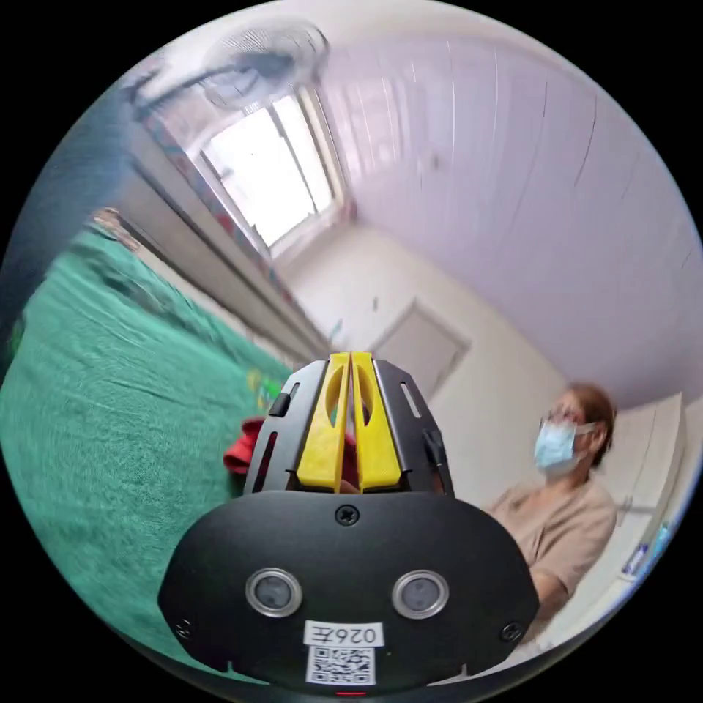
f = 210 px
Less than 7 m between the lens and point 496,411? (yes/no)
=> Yes.
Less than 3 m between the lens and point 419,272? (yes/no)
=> No.
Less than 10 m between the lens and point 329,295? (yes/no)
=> Yes.
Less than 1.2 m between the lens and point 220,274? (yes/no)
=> No.
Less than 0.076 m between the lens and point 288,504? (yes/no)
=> Yes.
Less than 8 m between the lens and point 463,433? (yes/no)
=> Yes.
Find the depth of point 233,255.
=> Approximately 1.43 m.
